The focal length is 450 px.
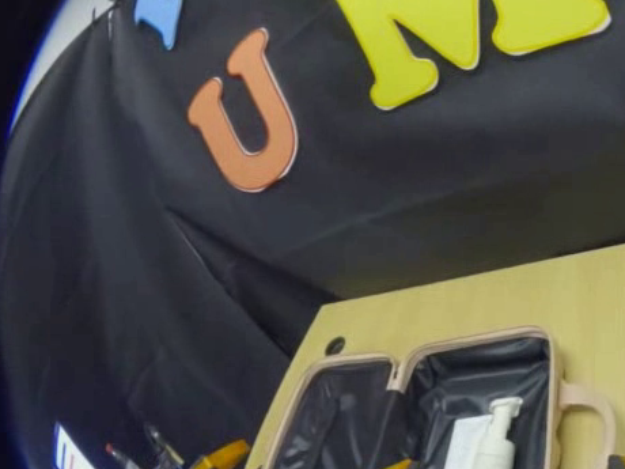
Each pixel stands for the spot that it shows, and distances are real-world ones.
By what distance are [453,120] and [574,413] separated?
18.88 inches

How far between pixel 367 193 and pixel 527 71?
359mm

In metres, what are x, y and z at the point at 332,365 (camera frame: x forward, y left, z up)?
(0.709, -0.023, -0.245)

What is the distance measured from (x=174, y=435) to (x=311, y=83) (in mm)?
928

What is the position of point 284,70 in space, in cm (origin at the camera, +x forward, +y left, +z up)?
(69.6, 7.3, 30.8)

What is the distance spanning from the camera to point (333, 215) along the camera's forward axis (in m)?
0.819

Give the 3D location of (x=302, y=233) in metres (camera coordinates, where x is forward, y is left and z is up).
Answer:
(0.897, 0.022, 0.003)

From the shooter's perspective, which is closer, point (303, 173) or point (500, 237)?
point (500, 237)

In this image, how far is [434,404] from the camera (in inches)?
21.67

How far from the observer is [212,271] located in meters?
1.089

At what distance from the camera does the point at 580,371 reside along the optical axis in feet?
1.431

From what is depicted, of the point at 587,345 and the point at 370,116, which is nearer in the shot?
the point at 587,345

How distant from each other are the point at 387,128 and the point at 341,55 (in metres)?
0.156

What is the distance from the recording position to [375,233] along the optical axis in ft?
2.586

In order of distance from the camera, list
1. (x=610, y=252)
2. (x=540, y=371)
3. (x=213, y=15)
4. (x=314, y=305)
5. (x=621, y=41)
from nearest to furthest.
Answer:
(x=621, y=41) → (x=540, y=371) → (x=610, y=252) → (x=213, y=15) → (x=314, y=305)

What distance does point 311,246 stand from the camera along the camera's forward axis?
2.980 ft

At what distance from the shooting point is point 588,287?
0.529m

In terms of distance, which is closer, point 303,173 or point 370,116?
point 370,116

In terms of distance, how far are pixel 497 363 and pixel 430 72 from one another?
46.7 centimetres

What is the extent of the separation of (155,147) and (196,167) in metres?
0.142

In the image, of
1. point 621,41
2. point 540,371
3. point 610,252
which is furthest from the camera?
point 610,252

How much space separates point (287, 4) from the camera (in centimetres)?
63.1

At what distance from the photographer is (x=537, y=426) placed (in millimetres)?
383
